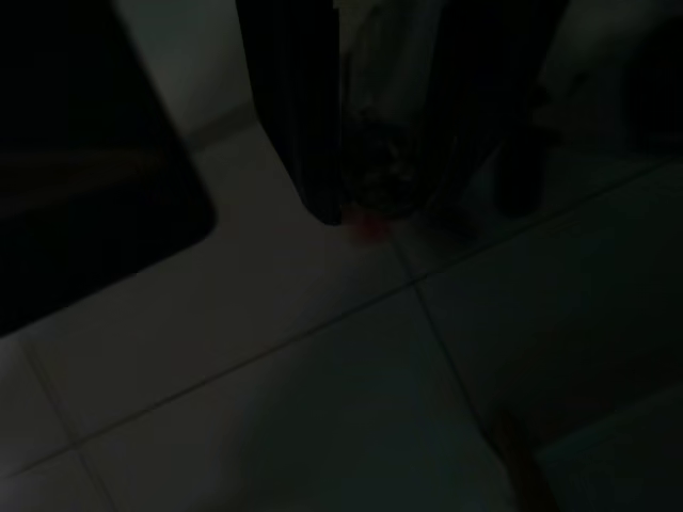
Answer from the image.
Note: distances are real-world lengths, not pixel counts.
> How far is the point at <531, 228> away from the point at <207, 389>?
22.4 inches
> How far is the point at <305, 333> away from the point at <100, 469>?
16.0 inches
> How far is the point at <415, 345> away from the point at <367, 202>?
23.5 inches
